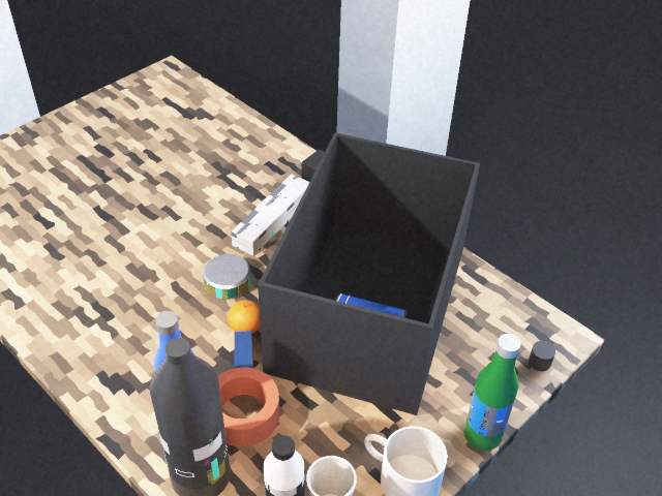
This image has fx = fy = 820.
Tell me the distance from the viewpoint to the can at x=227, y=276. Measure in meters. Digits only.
1.46
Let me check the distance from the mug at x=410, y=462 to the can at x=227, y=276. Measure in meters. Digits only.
0.46
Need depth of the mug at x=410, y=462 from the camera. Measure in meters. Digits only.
1.24
